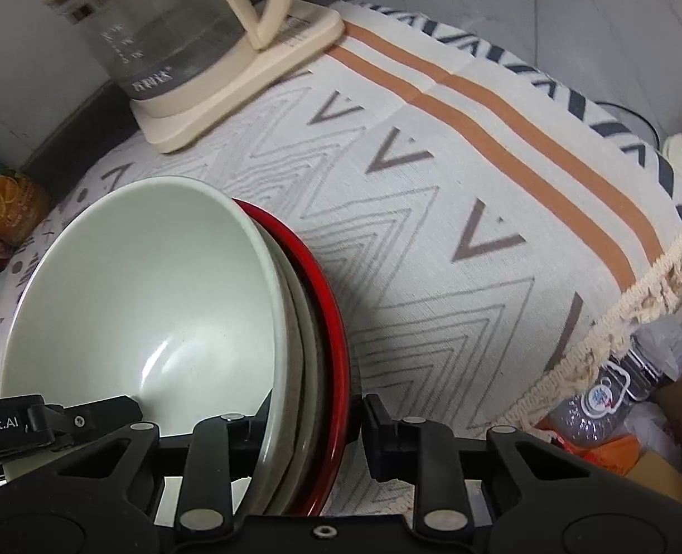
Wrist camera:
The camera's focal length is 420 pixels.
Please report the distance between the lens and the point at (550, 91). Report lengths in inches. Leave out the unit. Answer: 10.6
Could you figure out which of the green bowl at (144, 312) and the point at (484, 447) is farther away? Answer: green bowl at (144, 312)
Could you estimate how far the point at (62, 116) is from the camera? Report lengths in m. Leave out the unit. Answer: 0.422
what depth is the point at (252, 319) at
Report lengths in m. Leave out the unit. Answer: 0.169
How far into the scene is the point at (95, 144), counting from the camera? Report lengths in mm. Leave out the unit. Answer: 428
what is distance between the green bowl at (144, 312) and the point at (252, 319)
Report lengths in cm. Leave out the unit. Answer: 5.6
